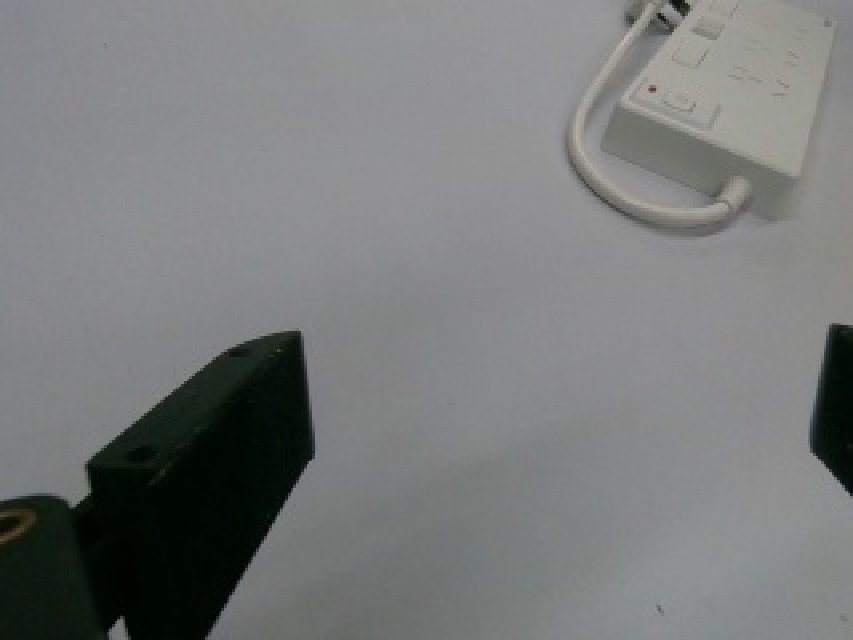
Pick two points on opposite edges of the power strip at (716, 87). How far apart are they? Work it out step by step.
True size ≈ 8.3 cm
Edge pixels: (649, 64), (812, 121)
Size in pixels = √((812 − 649)² + (121 − 64)²) = 173 px
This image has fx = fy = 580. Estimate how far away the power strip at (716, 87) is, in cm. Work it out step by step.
Depth = focal length × true size ÷ size in pixels = 580 × 8.3 ÷ 173 = 27.8 cm
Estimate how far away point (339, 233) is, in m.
0.209
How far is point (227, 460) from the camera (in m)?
0.072
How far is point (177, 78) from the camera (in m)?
0.253
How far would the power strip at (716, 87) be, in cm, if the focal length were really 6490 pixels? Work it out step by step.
Depth = focal length × true size ÷ size in pixels = 6490 × 8.3 ÷ 173 = 311.4 cm
